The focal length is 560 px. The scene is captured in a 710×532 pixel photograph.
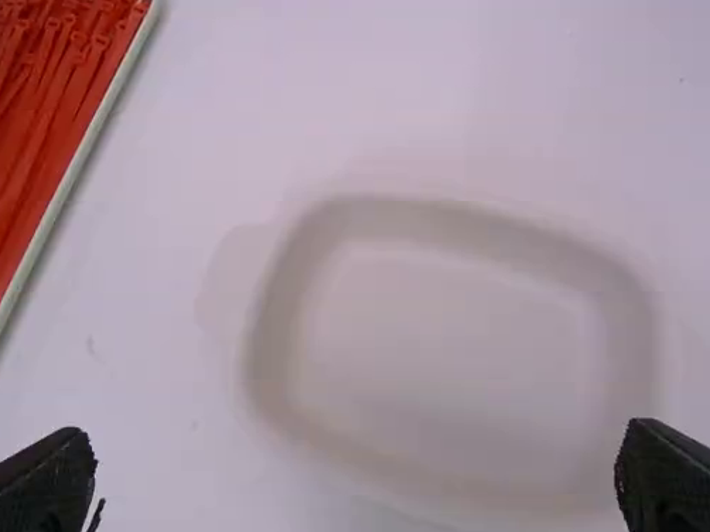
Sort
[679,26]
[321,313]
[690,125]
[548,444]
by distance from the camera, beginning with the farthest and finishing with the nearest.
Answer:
[679,26] > [690,125] > [321,313] > [548,444]

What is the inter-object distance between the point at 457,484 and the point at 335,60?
0.859ft

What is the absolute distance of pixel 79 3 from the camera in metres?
0.37

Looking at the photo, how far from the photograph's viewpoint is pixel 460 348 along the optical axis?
28.4 centimetres

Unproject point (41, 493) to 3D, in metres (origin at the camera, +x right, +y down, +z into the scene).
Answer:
(-0.046, 0.033, 0.081)

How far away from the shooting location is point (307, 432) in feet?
0.88

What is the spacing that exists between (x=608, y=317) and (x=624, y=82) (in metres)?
0.16

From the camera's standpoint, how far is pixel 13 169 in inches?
13.11

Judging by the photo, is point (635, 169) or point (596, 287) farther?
point (635, 169)

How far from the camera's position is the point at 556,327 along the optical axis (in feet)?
0.93

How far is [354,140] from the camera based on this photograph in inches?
13.19

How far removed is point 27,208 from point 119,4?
0.512ft

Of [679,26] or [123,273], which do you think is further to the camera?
[679,26]

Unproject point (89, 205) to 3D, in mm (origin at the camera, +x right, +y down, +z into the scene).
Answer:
(-160, -36, 332)

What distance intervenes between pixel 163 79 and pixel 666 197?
0.32 meters

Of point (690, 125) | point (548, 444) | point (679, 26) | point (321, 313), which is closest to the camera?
point (548, 444)

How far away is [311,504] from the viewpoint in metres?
0.27

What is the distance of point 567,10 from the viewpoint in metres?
0.36

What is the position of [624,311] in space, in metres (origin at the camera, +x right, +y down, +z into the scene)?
(0.128, 0.022, 0.264)

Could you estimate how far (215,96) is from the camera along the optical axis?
35.4cm

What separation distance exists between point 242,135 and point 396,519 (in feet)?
0.77

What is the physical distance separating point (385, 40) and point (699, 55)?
19.6cm

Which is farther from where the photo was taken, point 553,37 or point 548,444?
point 553,37
